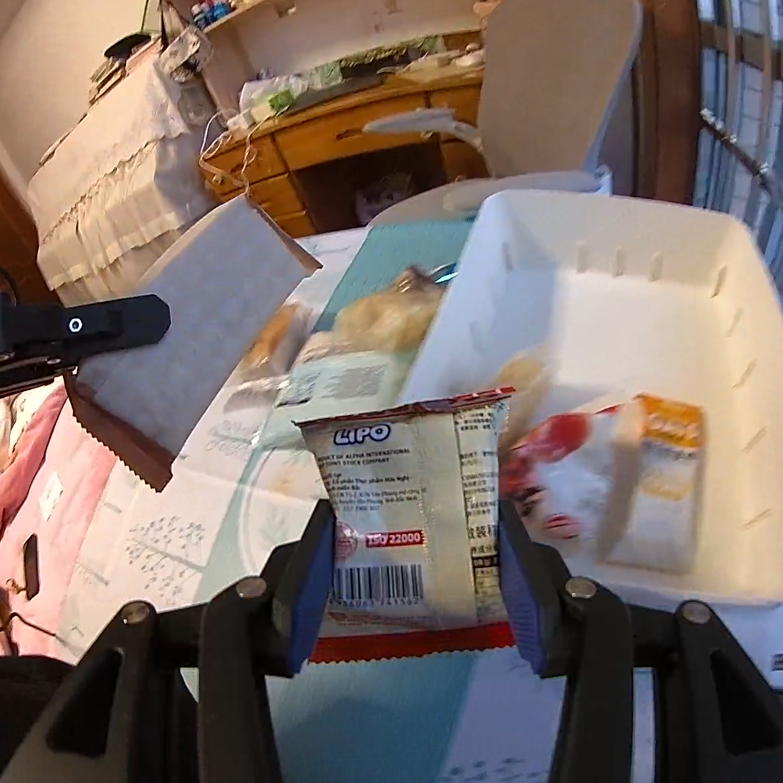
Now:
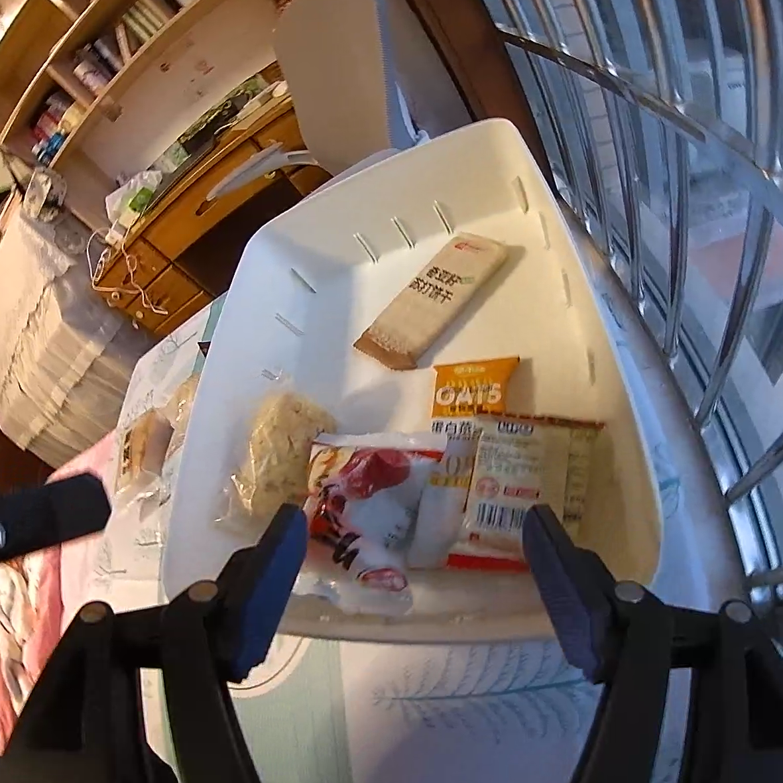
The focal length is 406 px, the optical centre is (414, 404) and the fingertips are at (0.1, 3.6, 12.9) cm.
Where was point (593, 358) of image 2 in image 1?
[762, 436]
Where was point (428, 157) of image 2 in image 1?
[671, 217]
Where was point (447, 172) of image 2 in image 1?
[678, 236]
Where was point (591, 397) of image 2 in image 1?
[744, 459]
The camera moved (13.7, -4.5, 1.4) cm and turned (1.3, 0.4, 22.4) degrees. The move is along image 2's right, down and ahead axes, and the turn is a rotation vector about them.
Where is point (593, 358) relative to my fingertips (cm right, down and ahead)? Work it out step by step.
In image 1: (762, 436)
Lens distortion: too large to triangulate
Depth: about 19.6 cm
Right of the camera: about 9.3 cm
Down from the camera: about -2.4 cm
From the fingertips = (right, down, depth) - fingertips = (9.3, -2.4, 19.6) - (0.1, 3.6, 12.9) = (9.2, -6.0, 6.7) cm
Between the fingers? no
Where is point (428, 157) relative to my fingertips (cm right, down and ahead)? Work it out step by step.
In image 1: (671, 217)
Lens distortion: too large to triangulate
Depth: about 27.2 cm
Right of the camera: about 1.1 cm
Down from the camera: about -19.1 cm
From the fingertips = (right, down, depth) - fingertips = (1.1, -19.1, 27.2) - (0.1, 3.6, 12.9) = (1.0, -22.7, 14.3) cm
Between the fingers? no
